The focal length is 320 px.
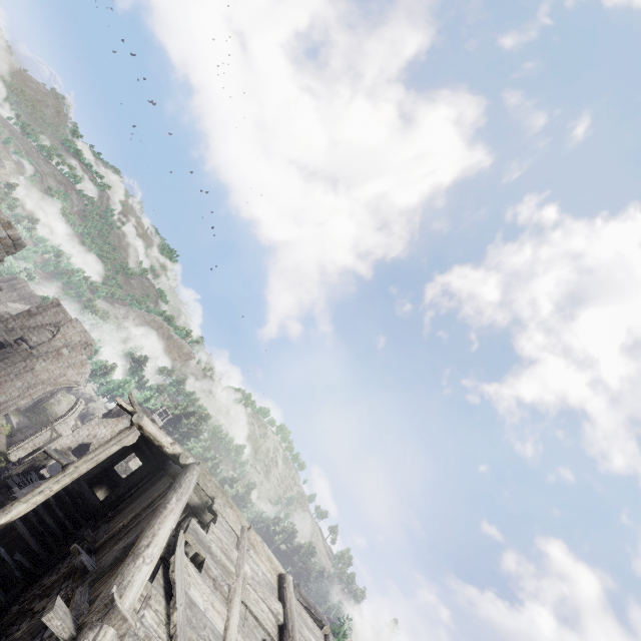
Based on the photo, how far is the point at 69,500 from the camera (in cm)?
1150

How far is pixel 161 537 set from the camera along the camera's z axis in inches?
264

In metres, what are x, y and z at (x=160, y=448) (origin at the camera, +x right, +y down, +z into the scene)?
(-4.96, 3.96, 9.95)

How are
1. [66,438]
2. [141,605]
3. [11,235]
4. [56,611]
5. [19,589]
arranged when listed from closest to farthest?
[56,611], [141,605], [19,589], [11,235], [66,438]

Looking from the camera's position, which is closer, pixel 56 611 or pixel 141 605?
pixel 56 611

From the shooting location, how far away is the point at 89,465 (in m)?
8.88

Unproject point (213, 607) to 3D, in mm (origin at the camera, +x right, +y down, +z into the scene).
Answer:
(-2288, 6155, 6875)

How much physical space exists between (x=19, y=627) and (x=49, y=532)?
5.76 meters

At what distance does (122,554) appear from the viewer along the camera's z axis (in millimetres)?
6719

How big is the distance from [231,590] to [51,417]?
55952mm

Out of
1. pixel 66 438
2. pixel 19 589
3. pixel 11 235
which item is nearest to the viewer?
pixel 19 589

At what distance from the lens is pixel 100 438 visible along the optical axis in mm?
33531

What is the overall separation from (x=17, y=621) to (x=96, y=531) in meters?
3.02

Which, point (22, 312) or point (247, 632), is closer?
point (247, 632)

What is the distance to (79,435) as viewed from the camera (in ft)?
107

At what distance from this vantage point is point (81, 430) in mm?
32938

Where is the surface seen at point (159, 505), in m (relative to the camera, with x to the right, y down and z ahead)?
(-4.04, 4.65, 8.06)

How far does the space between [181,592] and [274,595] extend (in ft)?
14.6

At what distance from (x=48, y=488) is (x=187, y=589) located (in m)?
4.80

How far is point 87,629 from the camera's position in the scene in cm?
446

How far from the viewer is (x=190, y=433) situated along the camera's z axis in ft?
255

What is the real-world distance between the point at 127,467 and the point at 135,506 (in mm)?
30751
